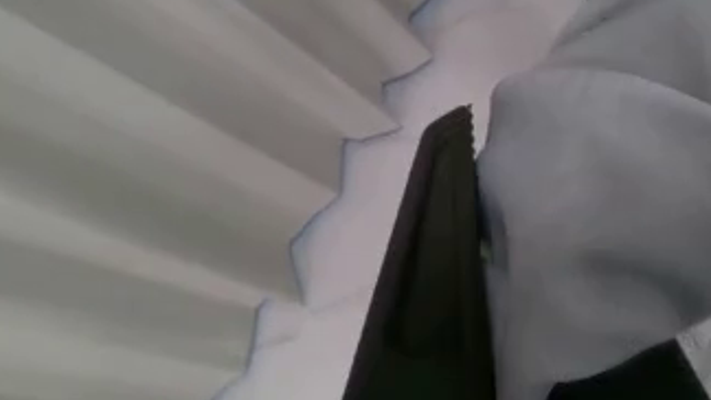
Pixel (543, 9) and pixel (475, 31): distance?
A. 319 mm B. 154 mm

B

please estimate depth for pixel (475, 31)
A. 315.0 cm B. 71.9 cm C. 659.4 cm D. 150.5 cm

D

